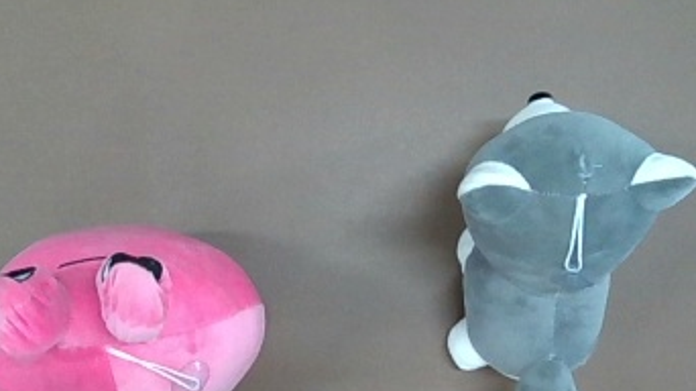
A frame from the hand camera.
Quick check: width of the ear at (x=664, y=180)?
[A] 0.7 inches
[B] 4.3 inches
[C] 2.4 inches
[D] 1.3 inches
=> [D] 1.3 inches
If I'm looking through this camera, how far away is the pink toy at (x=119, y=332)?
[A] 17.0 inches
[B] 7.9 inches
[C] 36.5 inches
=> [A] 17.0 inches
